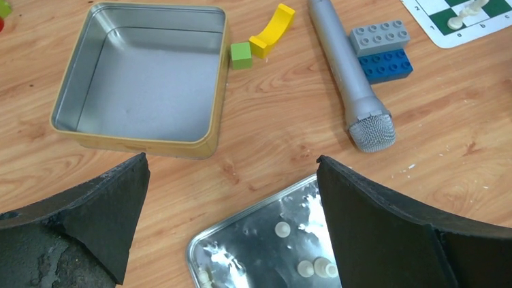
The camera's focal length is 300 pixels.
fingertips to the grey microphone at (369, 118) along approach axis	12.6 centimetres
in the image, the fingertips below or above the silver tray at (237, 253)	Above
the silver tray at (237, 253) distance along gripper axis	1.1 centimetres
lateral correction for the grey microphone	Right
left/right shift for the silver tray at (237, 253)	Right 0.3 centimetres
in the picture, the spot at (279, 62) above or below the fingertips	Above
